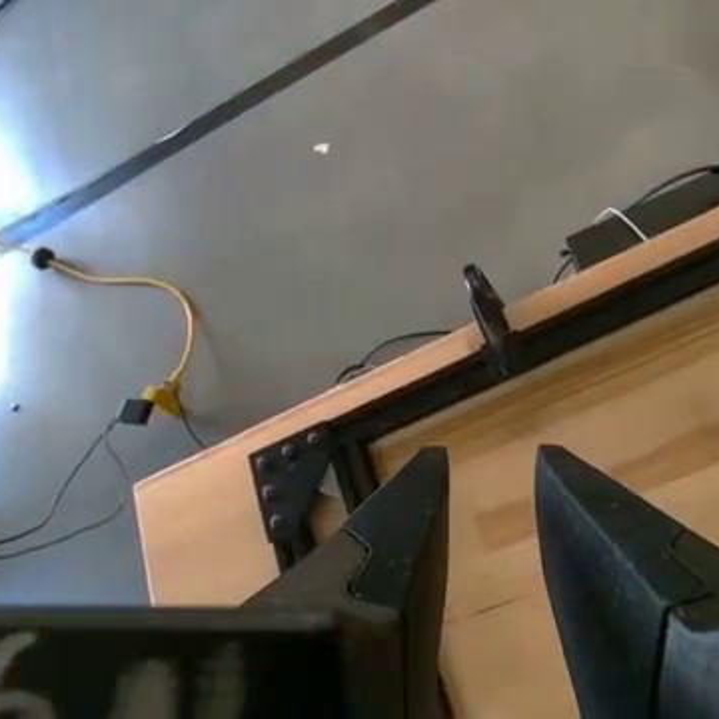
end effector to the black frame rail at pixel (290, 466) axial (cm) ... 28
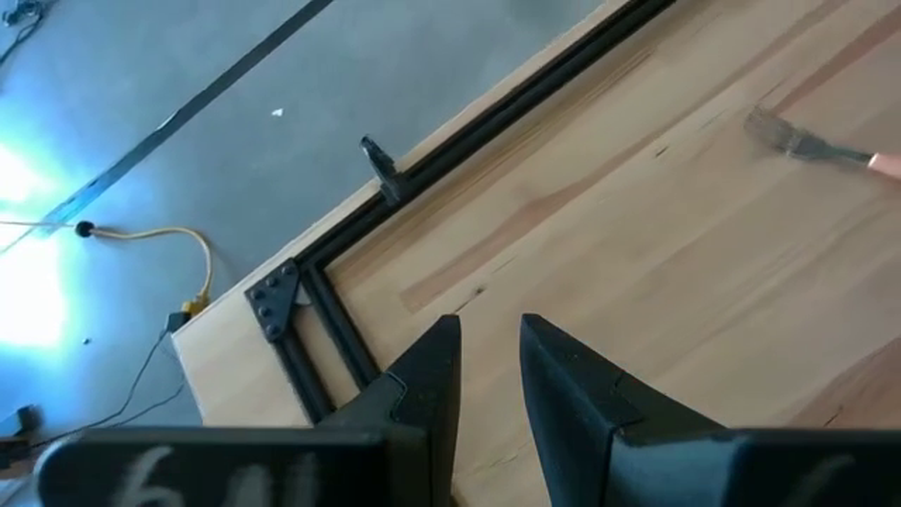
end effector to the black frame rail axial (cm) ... 31
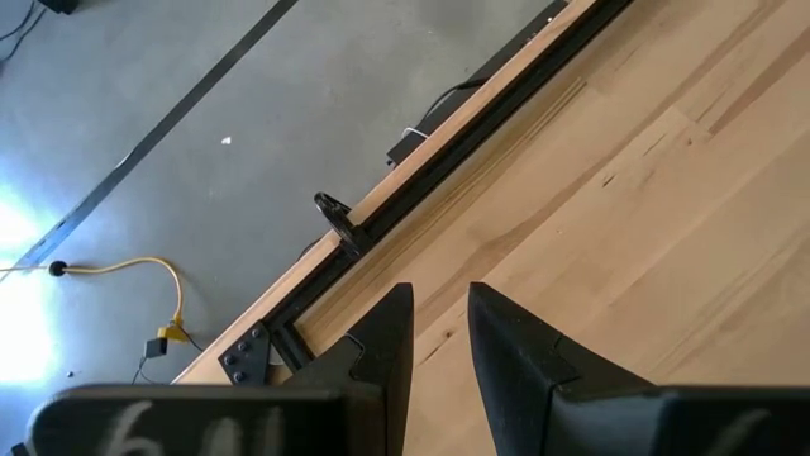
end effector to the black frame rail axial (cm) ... 24
